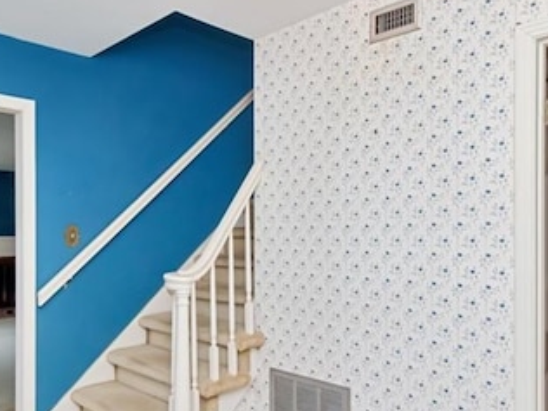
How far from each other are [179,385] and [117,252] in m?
1.37

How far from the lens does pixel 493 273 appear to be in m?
1.96

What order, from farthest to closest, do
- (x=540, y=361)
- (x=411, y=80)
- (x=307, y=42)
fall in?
1. (x=307, y=42)
2. (x=411, y=80)
3. (x=540, y=361)

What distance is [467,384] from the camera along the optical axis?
2.00m

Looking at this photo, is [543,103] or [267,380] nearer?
[543,103]

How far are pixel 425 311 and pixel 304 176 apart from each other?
95 centimetres

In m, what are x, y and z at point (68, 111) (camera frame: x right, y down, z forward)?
(-1.24, -0.55, 3.13)

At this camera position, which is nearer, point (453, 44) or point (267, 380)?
point (453, 44)

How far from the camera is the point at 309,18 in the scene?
272 cm

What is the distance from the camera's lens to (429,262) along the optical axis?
2.16 metres

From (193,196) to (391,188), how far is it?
1.96m

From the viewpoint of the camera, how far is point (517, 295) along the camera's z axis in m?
1.89

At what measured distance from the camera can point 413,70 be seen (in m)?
2.28

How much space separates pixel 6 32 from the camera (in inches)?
112

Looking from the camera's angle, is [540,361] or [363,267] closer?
[540,361]

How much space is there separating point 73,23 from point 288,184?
1.38 metres

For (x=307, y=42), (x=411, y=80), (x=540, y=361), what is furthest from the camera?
(x=307, y=42)

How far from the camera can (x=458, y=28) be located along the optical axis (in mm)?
2152

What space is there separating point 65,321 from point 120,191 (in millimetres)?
901

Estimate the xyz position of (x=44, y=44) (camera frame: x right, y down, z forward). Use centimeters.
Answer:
(-132, -91, 302)

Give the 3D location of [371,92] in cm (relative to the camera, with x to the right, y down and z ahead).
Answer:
(44, -50, 243)

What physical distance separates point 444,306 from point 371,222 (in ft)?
1.64

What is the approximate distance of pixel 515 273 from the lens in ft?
6.24
